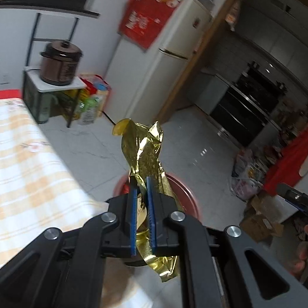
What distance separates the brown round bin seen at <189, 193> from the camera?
That's 1.8 feet.
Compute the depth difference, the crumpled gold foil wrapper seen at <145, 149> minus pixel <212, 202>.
That's about -5.1 feet.
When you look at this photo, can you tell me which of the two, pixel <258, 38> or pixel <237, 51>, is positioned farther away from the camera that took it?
That would be pixel <237, 51>.
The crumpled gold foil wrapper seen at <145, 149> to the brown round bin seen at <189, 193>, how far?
Best guess: 1.4 feet.
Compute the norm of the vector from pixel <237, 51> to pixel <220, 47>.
The distance is about 1.2 feet.
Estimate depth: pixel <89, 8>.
Maybe 3.5 feet.
